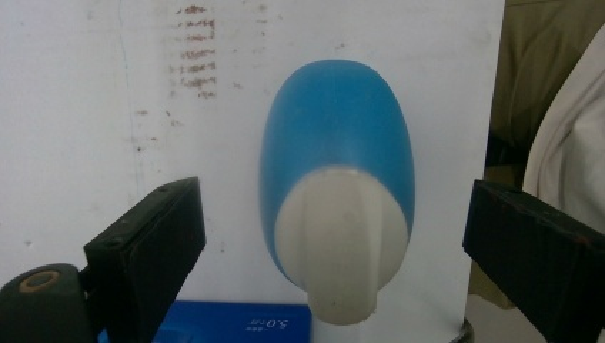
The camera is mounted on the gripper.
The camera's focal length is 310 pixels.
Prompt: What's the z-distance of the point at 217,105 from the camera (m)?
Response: Approx. 0.257 metres.

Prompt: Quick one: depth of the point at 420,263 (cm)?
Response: Approx. 27.4 centimetres.

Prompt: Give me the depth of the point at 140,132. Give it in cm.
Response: Approx. 26.6 centimetres.

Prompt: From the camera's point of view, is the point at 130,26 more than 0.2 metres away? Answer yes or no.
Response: Yes.

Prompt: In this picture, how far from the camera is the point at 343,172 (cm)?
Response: Approx. 7.7 centimetres.

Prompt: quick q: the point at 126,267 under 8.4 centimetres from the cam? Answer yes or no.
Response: Yes.

